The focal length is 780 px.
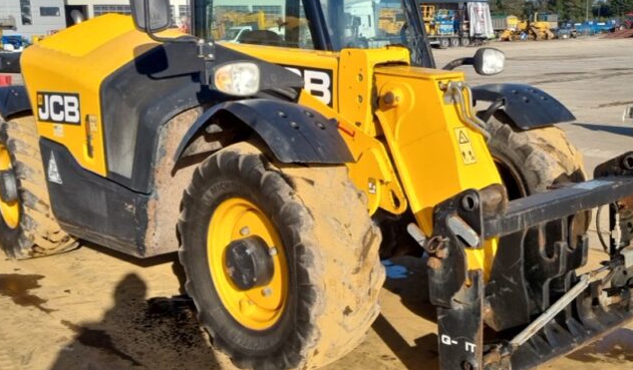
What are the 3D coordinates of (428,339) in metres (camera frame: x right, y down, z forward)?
(0.64, 0.88, 4.45)

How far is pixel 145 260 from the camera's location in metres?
6.08

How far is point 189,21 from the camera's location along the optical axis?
531 centimetres

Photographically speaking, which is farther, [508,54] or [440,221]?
[508,54]

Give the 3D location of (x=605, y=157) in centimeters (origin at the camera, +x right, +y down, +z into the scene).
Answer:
(381, -37, 1024)

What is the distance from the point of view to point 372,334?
4539mm

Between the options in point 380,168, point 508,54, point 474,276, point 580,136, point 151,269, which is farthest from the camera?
point 508,54

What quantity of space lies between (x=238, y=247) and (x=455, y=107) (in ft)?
4.31

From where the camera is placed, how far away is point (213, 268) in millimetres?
4256

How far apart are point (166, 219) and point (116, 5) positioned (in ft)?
220

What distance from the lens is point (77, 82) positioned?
528cm

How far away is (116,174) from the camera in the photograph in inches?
194

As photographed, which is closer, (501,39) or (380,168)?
(380,168)

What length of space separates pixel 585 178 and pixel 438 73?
4.64 ft

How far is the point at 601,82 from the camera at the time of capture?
73.1ft

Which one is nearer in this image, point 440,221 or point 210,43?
point 440,221

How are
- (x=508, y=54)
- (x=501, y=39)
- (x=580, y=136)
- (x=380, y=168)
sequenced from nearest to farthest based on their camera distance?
(x=380, y=168)
(x=580, y=136)
(x=508, y=54)
(x=501, y=39)

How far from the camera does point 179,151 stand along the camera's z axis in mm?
4290

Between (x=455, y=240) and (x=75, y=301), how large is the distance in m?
2.92

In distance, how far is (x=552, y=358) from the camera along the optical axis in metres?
3.68

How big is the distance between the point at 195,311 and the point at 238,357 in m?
0.98

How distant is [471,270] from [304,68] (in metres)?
1.59

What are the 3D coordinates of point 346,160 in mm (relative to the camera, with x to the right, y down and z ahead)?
(143, -119, 3744)
